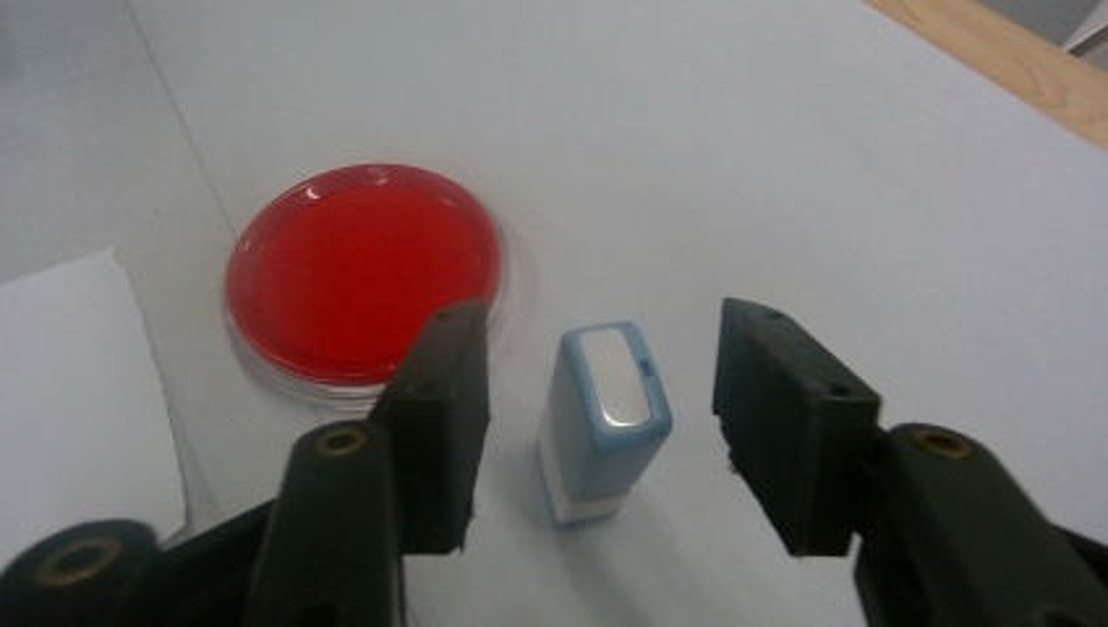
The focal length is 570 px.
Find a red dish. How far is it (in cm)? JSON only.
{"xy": [372, 246], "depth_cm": 16.7}
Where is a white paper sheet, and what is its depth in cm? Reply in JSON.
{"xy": [90, 468], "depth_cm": 14.1}
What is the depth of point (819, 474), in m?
0.07
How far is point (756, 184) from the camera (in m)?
0.21
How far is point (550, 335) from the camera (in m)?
0.17
